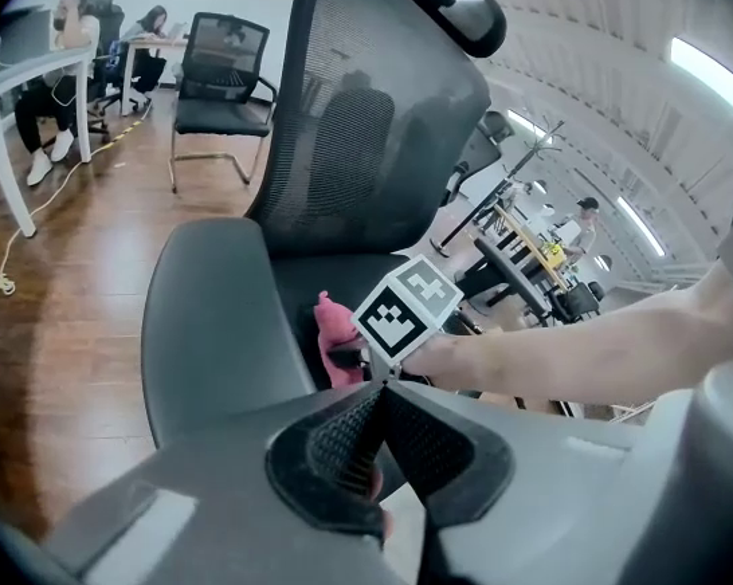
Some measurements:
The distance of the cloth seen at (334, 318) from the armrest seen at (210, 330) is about 8.2 in.
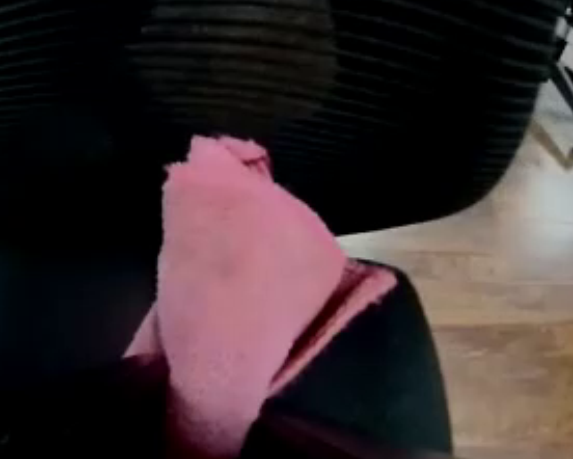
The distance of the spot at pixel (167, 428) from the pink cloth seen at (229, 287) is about 2.0 in.
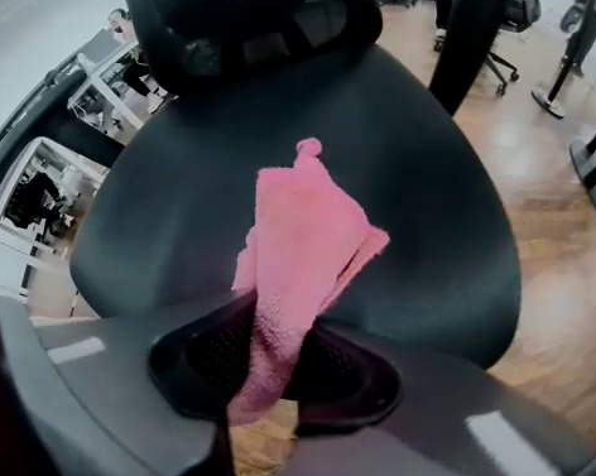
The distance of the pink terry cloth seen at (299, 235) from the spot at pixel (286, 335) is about 1.9 in.
